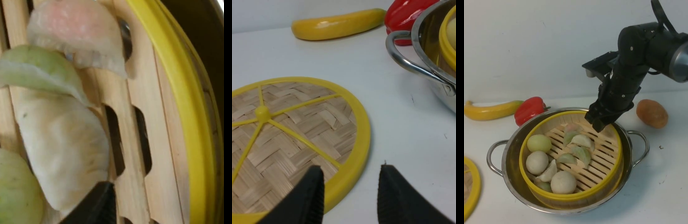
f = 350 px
<question>How much distance separates the camera from pixel (94,203)?
1) 9.9 cm
2) 6.9 cm
3) 4.8 cm</question>
<answer>1)</answer>
<question>Next, the distance between pixel (94,203) and pixel (47,139).
1) 2.7 cm
2) 1.8 cm
3) 4.2 cm
4) 6.5 cm</question>
<answer>4)</answer>
<question>How far is pixel (36,28) from me, looking through this camera?
1) 16.1 cm
2) 7.7 cm</question>
<answer>1)</answer>
<question>For this image, determine the depth of pixel (89,63).
1) 16.4 cm
2) 35.9 cm</question>
<answer>1)</answer>
<question>Depth estimate for pixel (50,99), please.
1) 8.4 cm
2) 16.3 cm</question>
<answer>2)</answer>
<question>What is the distance between the camera and pixel (37,45)?
1) 29.4 cm
2) 16.4 cm
3) 9.2 cm
4) 5.1 cm</question>
<answer>2)</answer>
<question>Along the viewing direction, how far away is pixel (47,139)?
1) 7.5 cm
2) 15.8 cm</question>
<answer>2)</answer>
<question>Camera-to-pixel (45,51) range?
1) 24.1 cm
2) 11.0 cm
3) 16.2 cm
4) 35.7 cm</question>
<answer>3)</answer>
